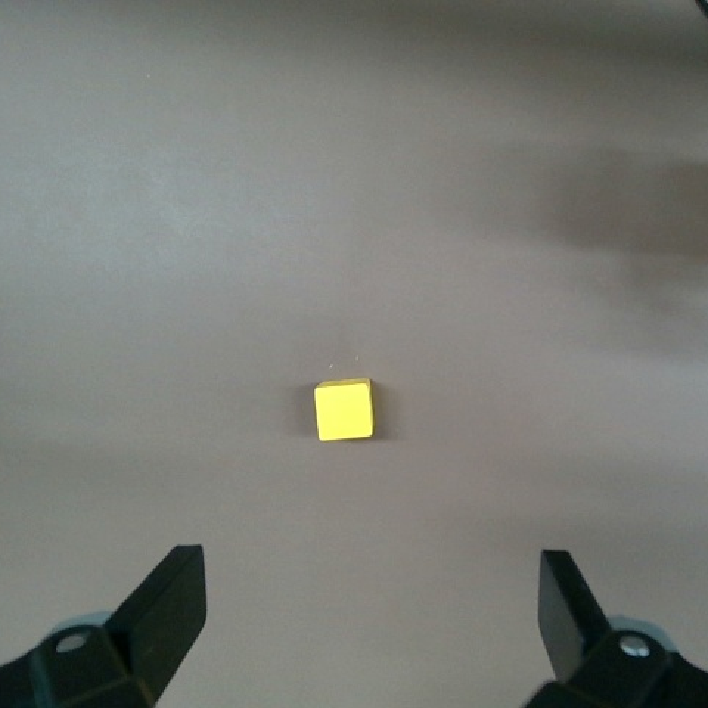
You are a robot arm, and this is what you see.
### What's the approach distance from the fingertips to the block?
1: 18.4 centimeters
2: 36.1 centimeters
2: 36.1 centimeters

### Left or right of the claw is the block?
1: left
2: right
1: left

